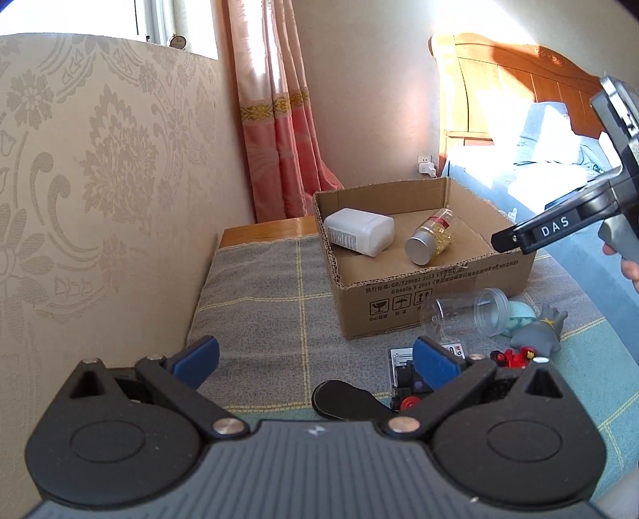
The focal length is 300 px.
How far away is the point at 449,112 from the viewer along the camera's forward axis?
3.842ft

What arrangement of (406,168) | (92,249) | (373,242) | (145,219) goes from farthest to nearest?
(406,168), (373,242), (145,219), (92,249)

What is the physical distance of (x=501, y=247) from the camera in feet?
0.706

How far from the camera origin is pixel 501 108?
1.101 m

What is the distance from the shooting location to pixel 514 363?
22.6cm

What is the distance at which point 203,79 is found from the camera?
1.629 feet

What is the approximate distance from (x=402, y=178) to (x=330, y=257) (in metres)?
1.402

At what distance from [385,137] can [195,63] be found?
1.170 metres

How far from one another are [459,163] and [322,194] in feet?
3.412

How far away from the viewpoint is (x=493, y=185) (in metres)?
0.968

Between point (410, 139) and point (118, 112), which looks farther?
point (410, 139)

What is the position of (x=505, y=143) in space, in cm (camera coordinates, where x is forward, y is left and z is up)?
(110.6, -89.3, 58.7)

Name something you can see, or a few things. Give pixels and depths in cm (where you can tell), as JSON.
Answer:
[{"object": "carded packet", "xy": [403, 359]}, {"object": "silver cap", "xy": [429, 242], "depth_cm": 35.0}, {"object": "pink curtain", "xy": [280, 120], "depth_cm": 81.3}, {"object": "black disc", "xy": [344, 401], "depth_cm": 24.6}, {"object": "open cardboard box", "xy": [414, 283], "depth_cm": 27.8}, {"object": "white plastic bottle", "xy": [358, 230], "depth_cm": 38.7}]

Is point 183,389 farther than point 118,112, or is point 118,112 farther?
point 118,112

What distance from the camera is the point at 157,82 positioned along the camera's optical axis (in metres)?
0.293

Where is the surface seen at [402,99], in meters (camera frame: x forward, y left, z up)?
(1.291, -0.440, 0.856)

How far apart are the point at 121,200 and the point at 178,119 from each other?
0.216m

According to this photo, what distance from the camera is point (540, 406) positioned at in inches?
2.14
